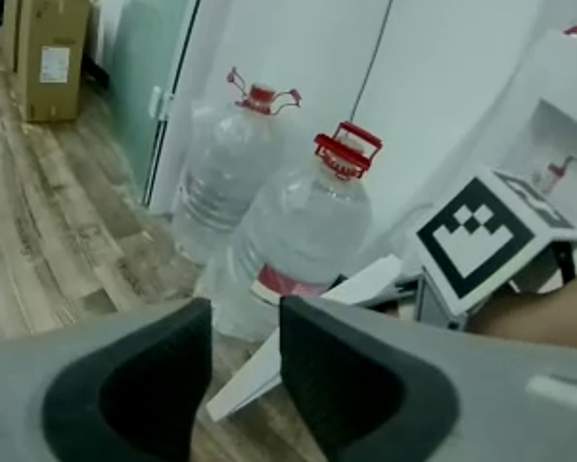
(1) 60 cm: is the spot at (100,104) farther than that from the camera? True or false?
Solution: true
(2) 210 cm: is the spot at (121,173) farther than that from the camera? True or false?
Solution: false
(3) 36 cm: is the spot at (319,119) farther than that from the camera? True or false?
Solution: true
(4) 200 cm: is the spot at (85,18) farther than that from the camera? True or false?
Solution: false
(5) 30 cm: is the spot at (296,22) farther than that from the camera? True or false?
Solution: true
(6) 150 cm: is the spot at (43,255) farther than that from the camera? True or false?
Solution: false
